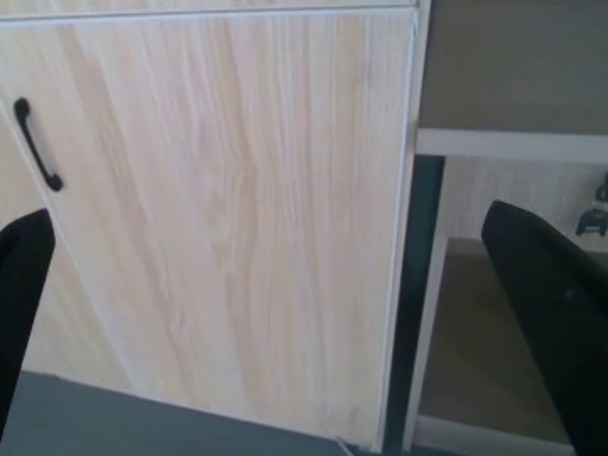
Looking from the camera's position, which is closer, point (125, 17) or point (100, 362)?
point (125, 17)

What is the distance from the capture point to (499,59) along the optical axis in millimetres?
579

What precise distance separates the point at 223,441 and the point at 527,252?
3.082 feet

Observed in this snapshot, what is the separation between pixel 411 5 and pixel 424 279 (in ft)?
1.18

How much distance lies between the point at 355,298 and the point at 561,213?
0.23m

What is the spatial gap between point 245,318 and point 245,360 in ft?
0.33

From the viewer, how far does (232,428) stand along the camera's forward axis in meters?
0.98

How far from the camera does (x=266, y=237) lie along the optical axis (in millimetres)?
624

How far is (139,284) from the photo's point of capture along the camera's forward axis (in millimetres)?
722

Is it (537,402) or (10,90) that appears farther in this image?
(537,402)

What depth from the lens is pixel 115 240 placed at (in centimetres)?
66.9

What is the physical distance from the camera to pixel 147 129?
548mm

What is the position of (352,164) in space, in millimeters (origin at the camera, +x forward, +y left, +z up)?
(543, -43, 59)

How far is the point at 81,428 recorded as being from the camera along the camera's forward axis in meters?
0.97

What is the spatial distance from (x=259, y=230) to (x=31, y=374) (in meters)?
0.71

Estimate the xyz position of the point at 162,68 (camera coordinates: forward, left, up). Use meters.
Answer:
(0.499, 0.129, 0.145)

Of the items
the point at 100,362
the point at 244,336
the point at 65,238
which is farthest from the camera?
the point at 100,362

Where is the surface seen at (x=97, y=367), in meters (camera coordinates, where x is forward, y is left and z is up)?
(0.908, 0.354, -0.240)

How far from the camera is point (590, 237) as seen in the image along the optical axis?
571mm

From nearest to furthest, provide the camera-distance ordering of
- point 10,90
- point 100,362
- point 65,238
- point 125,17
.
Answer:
1. point 125,17
2. point 10,90
3. point 65,238
4. point 100,362

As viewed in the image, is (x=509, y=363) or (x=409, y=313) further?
(x=509, y=363)

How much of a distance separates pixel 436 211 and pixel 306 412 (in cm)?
43.2

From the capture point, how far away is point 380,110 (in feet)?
1.64
